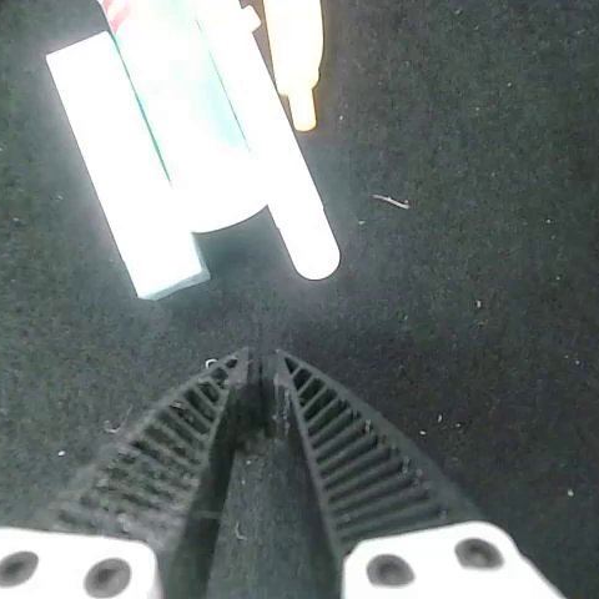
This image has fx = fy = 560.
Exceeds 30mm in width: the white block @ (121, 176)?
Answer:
No.
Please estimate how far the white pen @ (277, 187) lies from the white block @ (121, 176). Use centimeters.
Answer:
4.2cm.
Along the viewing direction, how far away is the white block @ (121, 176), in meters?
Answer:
0.151m.
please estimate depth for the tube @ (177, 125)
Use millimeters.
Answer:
151mm.
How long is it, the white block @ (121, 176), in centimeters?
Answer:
7.2cm.
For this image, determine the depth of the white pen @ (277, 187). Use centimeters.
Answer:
14.8cm.
